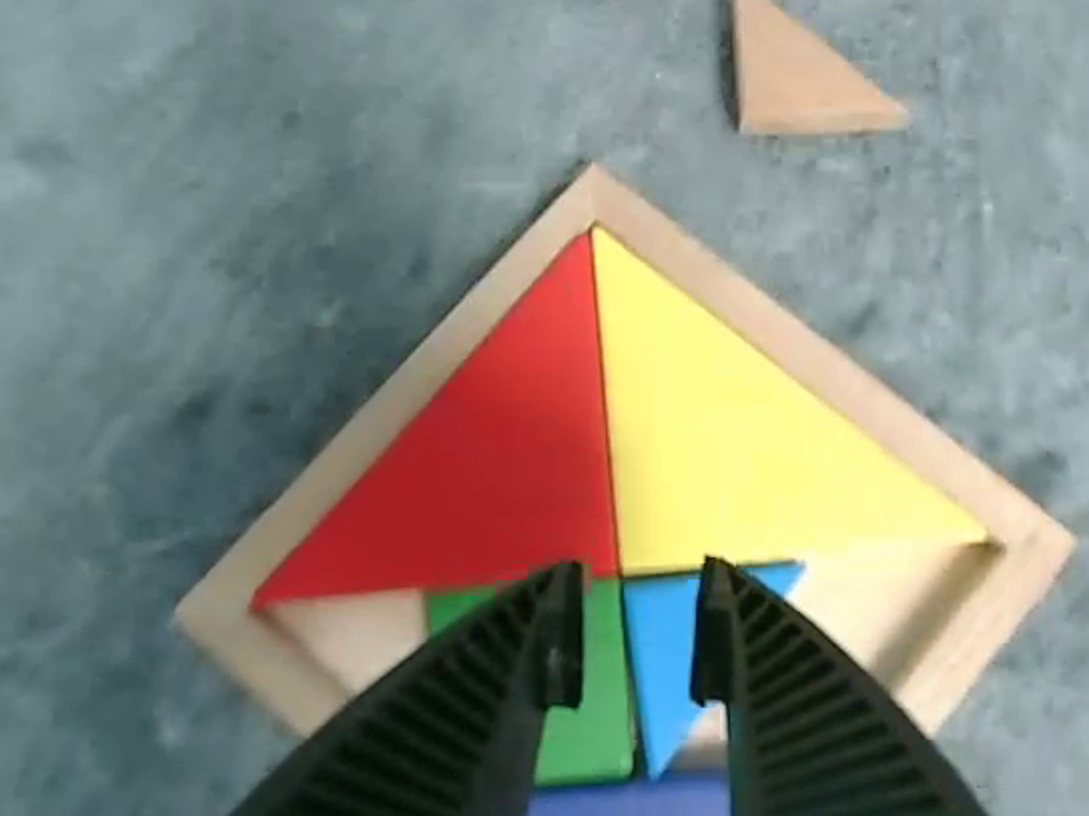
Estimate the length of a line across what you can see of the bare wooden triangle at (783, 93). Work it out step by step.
Real size ~ 2.4 cm
Opposite edges: (751, 133), (825, 43)
Apparent size = sqrt((825 - 751)**2 + (133 - 43)**2) = 117 px
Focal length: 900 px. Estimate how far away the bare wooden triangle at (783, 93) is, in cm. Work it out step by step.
Depth = focal length * real size / apparent size = 900 * 2.4 / 117 = 18.5 cm
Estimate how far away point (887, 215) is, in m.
0.189
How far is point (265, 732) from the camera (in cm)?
17.0
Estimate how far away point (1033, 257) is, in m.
0.187
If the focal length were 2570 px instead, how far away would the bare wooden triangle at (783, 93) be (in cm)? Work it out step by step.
Depth = focal length * real size / apparent size = 2570 * 2.4 / 117 = 52.7 cm
